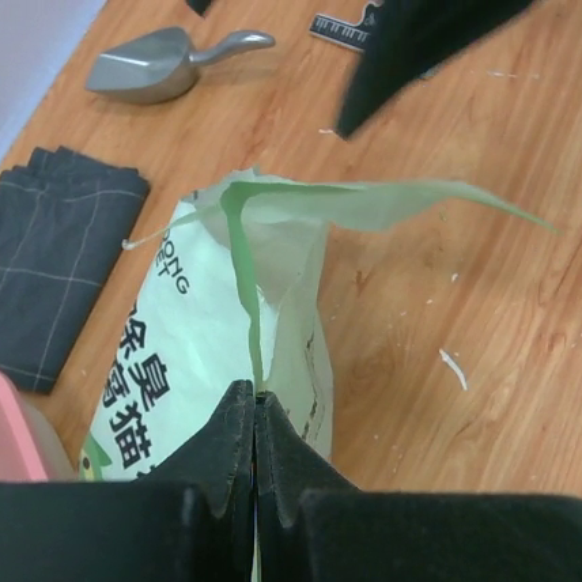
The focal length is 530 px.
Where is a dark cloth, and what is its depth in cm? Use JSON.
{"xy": [60, 214], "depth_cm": 54.9}
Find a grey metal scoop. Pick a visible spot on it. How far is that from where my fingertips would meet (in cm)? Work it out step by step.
Where the fingertips would meet: at (254, 397), depth ≈ 14.9 cm
Grey metal scoop: at (157, 67), depth ≈ 55.9 cm
Ahead = object depth - fingertip depth = 55.9 - 14.9 = 41.0 cm
Right of the fingertips ≈ -10.6 cm
Down from the fingertips ≈ -29.8 cm
Straight-line distance = √(ahead² + right² + down²) = √(41.0² + (-10.6)² + (-29.8)²) = 51.8 cm
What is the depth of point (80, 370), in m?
0.50
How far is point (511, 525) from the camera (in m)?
0.03
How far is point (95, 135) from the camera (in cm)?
61.0
